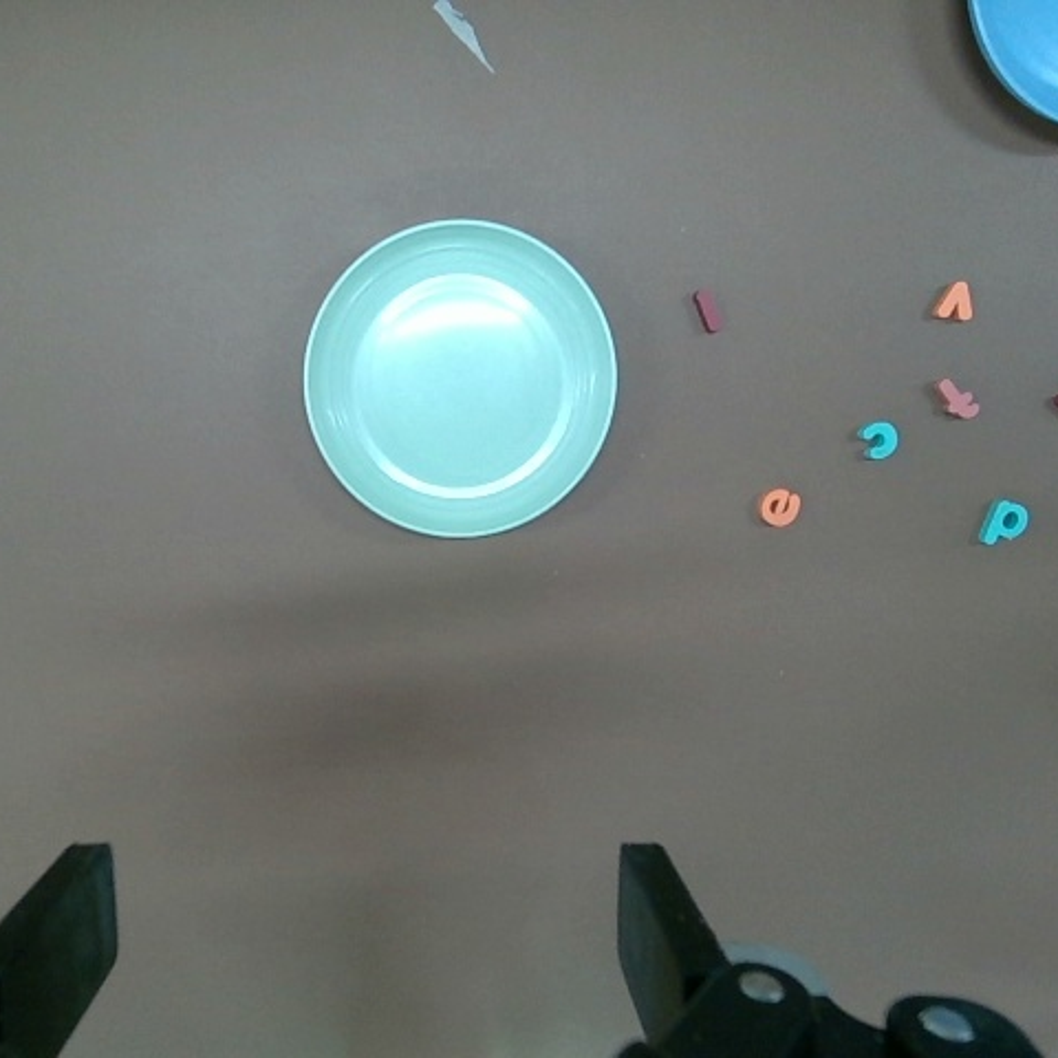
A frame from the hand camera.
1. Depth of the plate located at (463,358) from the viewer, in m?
Roughly 0.554 meters from the viewpoint.
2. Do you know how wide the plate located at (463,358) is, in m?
I'd put it at 0.196 meters.
